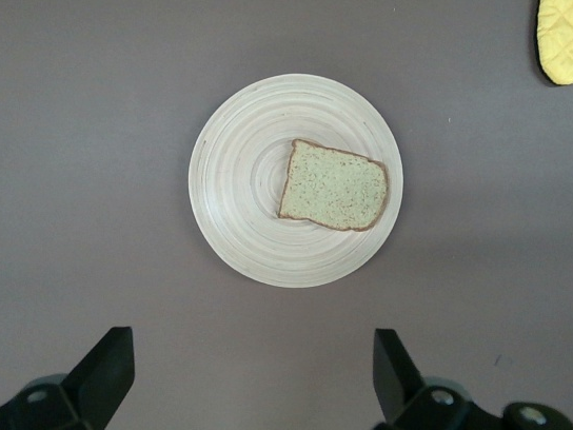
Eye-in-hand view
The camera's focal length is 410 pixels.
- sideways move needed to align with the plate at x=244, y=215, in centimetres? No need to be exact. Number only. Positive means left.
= 4
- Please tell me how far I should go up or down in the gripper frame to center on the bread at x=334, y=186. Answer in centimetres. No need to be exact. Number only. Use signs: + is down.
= -4
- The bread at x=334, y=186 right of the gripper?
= yes
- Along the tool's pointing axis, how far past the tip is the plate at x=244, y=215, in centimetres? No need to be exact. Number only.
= 44
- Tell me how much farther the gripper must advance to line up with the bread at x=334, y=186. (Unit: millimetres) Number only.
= 422
